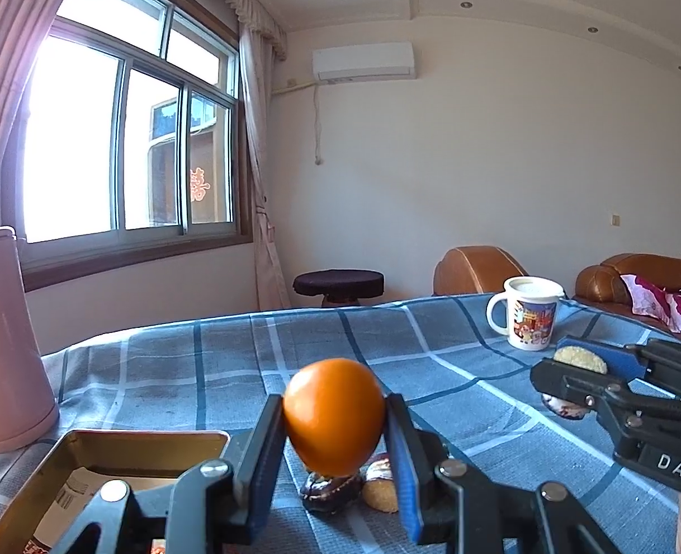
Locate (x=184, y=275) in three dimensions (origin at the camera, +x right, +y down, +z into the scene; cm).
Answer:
(-81.0, -2.5, 165.8)

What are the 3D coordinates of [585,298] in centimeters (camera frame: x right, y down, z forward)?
(181.2, 10.2, 206.2)

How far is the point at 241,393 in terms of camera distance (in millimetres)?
355

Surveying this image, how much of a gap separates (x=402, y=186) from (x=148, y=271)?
1.835 meters

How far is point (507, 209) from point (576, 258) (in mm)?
720

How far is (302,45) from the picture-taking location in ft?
7.944

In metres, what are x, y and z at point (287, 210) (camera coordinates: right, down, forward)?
(-0.417, -0.532, 2.651)

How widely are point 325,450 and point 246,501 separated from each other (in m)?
0.033

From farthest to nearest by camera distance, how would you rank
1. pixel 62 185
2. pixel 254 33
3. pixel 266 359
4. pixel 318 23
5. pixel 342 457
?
pixel 318 23
pixel 254 33
pixel 62 185
pixel 266 359
pixel 342 457

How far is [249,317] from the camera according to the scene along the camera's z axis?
18.45 inches

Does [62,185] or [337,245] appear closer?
[62,185]

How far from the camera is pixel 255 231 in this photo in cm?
243.3

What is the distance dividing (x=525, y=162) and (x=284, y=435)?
109.00 inches

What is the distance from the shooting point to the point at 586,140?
2116mm

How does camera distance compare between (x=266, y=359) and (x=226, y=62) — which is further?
(x=226, y=62)

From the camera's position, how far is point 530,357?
0.438 metres

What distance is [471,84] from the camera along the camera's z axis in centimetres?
224.6

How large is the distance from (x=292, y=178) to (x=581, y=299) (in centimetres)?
241.2

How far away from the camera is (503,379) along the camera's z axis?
0.375m

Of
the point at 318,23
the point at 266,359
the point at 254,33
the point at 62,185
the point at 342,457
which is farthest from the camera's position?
the point at 318,23

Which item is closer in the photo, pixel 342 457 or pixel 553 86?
pixel 342 457

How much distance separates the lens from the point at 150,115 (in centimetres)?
144.8
